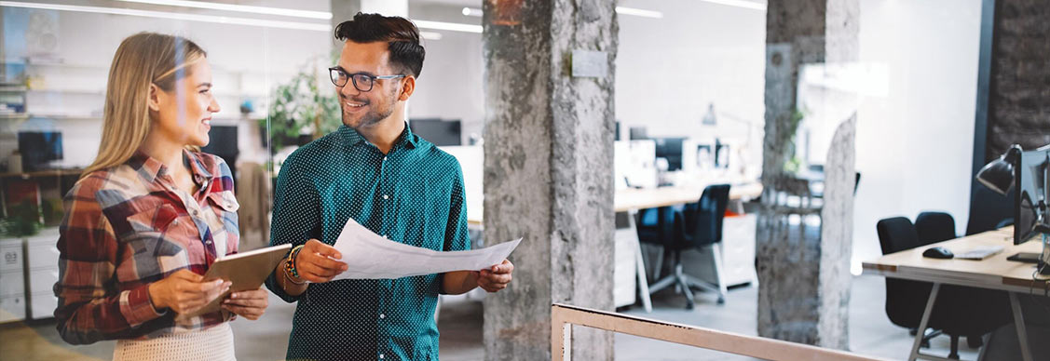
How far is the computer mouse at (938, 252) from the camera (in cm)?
345.9
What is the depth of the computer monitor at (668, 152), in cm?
511.7
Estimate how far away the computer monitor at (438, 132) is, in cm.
329.1
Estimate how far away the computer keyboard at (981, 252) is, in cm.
333.8
